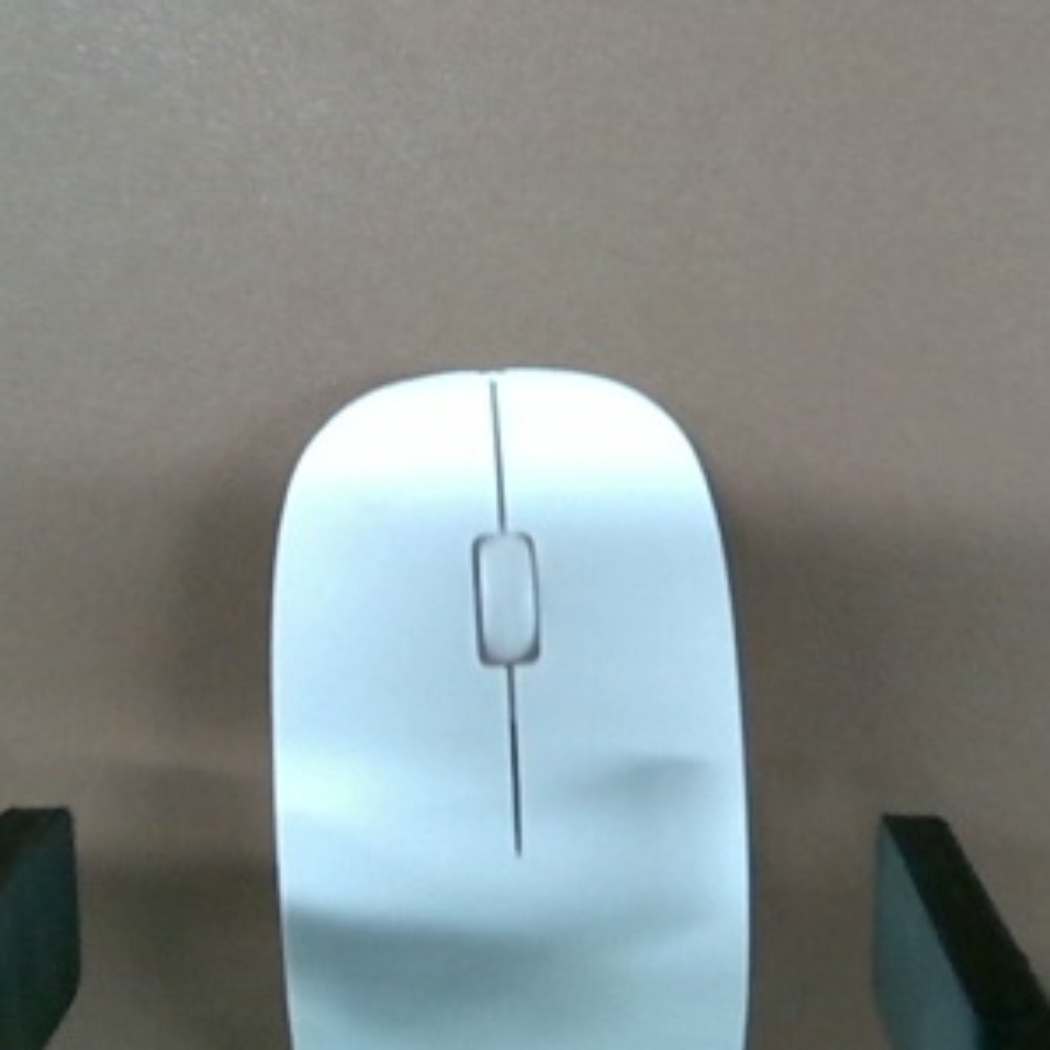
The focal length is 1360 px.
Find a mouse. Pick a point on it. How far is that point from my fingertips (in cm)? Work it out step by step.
Where the fingertips would meet: at (478, 846), depth ≈ 16.4 cm
Mouse: at (509, 747), depth ≈ 16.7 cm
Ahead = object depth - fingertip depth = 16.7 - 16.4 = 0.3 cm
Right of the fingertips ≈ 0.4 cm
Down from the fingertips ≈ -1.1 cm
Distance = √(ahead² + right² + down²) = √(0.3² + 0.4² + (-1.1)²) = 1.2 cm
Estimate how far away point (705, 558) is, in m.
0.176
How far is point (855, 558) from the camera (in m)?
0.191
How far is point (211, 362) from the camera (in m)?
0.181
